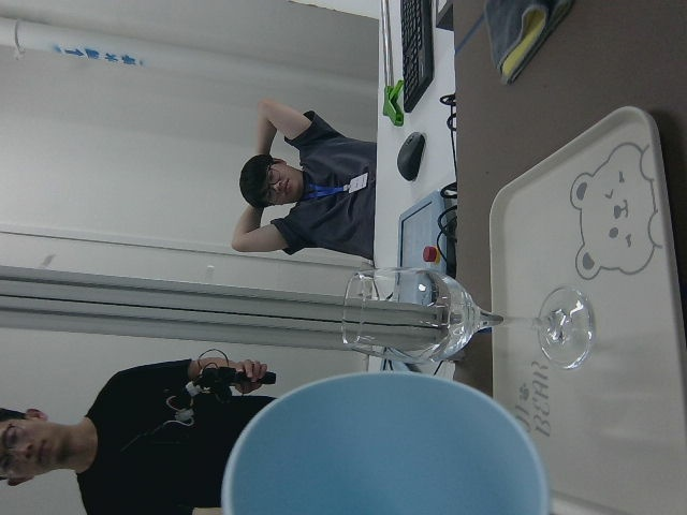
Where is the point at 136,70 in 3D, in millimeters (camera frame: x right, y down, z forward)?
(-1071, -984, 2577)

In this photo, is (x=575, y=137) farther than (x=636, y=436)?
Yes

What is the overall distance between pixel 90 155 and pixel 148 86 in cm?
47.1

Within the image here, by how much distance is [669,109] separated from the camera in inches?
13.96

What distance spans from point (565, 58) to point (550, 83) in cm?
2.7

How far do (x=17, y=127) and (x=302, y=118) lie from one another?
1.487 m

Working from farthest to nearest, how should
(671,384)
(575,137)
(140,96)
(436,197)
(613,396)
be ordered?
(140,96) > (436,197) > (575,137) > (613,396) > (671,384)

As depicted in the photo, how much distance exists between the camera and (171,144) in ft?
8.347

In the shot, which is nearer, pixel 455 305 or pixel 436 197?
pixel 455 305

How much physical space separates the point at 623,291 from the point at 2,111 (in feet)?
9.247

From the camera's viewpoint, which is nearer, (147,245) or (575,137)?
(575,137)

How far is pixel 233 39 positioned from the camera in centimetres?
231.1

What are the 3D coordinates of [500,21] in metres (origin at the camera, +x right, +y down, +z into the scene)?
(0.181, -0.275, 0.575)

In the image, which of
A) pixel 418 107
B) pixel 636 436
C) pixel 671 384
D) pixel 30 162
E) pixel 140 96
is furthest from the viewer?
pixel 140 96

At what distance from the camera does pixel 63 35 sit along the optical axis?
2116 mm

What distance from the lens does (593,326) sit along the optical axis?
404 millimetres

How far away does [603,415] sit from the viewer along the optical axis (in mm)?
384

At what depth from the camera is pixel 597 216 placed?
1.356ft

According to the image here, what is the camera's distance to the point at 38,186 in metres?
2.338

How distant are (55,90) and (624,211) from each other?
2760mm

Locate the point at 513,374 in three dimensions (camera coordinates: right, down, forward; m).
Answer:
(0.171, 0.116, 0.503)

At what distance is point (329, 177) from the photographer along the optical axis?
5.905 feet

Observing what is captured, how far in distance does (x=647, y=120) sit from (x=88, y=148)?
2.583 metres
